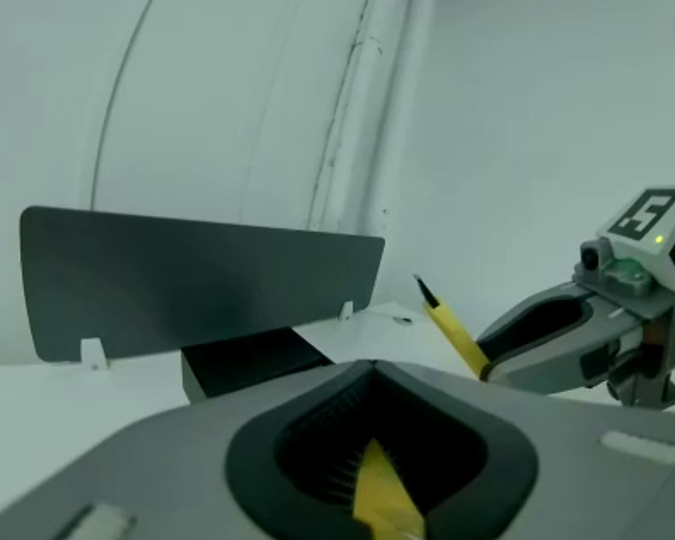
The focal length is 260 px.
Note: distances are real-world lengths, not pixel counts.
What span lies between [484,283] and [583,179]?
477 millimetres

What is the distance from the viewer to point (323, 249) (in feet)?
2.00

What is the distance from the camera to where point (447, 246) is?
84.9 cm

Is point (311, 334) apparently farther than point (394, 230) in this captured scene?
No

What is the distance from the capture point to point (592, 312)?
122 millimetres

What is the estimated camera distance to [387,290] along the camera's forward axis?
3.307 feet

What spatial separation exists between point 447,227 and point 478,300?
0.915 ft

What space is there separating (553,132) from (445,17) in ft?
2.36

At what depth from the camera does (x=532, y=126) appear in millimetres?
624

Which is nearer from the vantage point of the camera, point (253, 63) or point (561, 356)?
point (561, 356)

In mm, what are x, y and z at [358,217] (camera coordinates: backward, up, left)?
(-861, 180, -71)

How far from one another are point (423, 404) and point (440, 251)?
870mm

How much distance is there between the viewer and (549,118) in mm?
585

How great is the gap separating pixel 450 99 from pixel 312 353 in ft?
3.17

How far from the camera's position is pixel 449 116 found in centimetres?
78.8

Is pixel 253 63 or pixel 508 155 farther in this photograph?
pixel 508 155

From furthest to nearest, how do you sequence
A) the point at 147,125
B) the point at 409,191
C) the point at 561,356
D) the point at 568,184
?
the point at 409,191 → the point at 568,184 → the point at 147,125 → the point at 561,356

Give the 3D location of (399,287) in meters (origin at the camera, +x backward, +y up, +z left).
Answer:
(-0.977, -0.069, -0.239)

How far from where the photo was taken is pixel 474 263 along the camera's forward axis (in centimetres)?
79.6

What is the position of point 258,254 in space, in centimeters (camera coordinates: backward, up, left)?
(-49.8, 2.8, 15.5)

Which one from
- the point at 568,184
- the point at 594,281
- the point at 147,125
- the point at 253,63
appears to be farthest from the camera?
the point at 568,184

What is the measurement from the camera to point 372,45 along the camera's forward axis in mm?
534

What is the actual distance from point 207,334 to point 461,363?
0.61 meters
